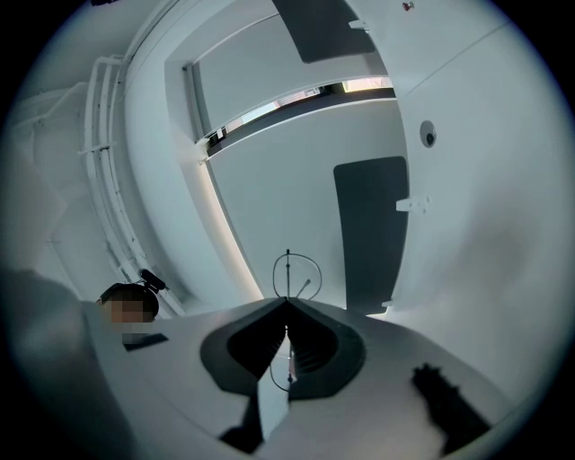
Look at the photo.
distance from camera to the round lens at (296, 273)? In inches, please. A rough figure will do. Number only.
36
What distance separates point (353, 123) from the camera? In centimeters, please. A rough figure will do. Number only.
47
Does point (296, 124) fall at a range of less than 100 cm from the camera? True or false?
true
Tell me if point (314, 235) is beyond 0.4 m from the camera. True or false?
true
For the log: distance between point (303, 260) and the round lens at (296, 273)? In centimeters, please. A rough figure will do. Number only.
14
